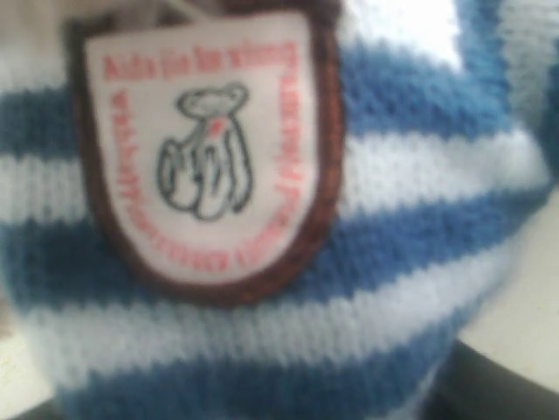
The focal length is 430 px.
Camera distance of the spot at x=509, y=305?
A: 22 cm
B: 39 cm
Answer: A
